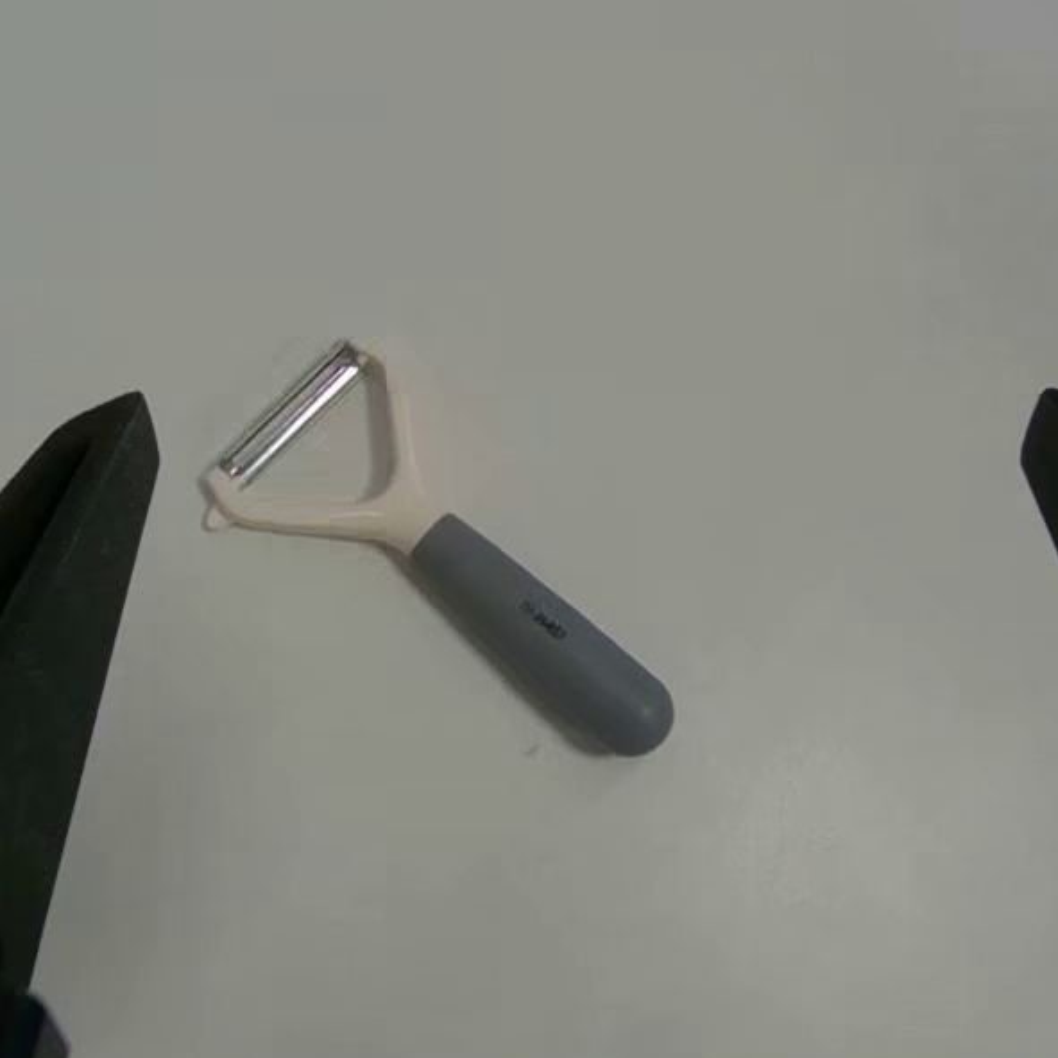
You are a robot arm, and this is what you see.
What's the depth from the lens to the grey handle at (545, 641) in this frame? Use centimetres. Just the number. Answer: 30.9
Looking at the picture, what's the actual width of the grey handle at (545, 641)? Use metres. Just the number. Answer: 0.024
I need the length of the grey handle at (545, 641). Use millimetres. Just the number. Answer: 85
